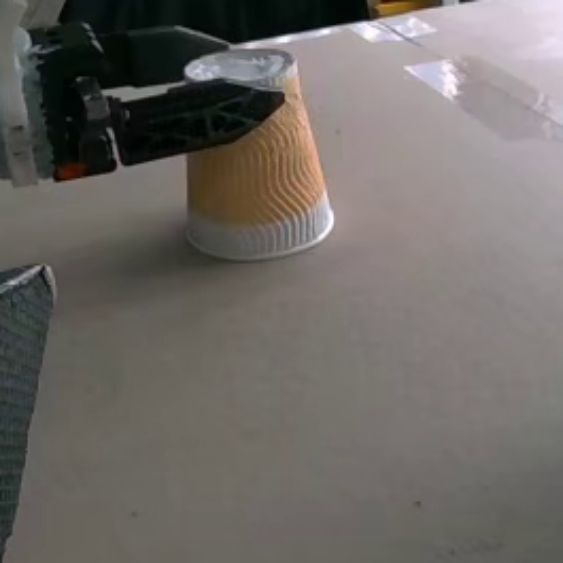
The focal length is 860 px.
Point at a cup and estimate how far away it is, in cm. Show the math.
Position in the image: (258, 205)
Edge pixels: (255, 49), (261, 257)
Apparent size = √((261 − 255)² + (257 − 49)²) = 208 px
Real size ≈ 9.8 cm
Depth = focal length × real size ÷ apparent size = 860 × 9.8 ÷ 208 = 40.5 cm
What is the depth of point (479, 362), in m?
0.328
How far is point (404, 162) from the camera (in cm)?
49.9
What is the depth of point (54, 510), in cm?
27.9
